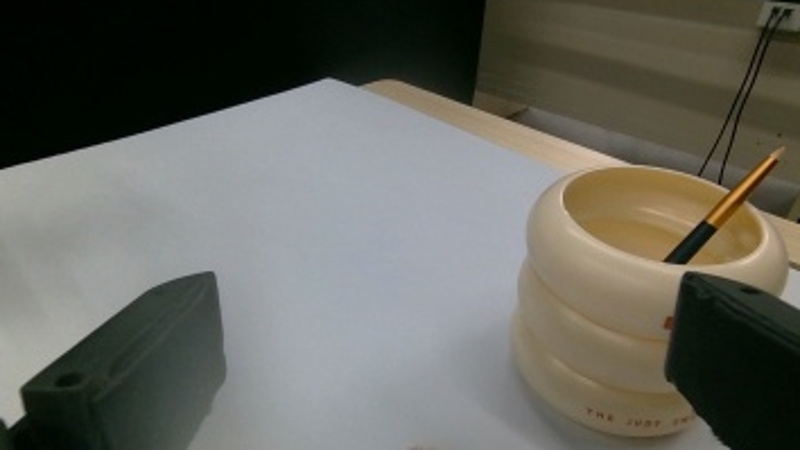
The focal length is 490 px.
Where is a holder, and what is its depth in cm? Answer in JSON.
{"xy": [649, 295], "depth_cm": 18.1}
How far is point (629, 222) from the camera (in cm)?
25.3
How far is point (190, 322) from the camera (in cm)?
7.8
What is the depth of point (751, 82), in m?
1.208
